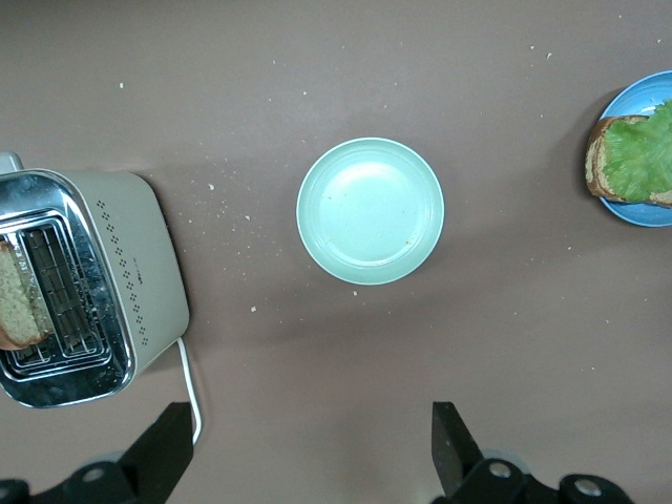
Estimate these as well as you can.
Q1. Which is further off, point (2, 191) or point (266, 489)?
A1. The farther one is point (266, 489).

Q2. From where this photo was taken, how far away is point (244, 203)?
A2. Looks like 56.9cm.

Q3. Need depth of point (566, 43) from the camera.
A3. Estimated at 52.3cm.

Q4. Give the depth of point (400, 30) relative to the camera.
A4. I'd estimate 52.4cm.

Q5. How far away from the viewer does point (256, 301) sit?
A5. About 59.5cm from the camera.

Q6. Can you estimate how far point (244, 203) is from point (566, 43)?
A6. 47.5cm or so.

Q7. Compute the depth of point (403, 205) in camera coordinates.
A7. 56.0cm from the camera.

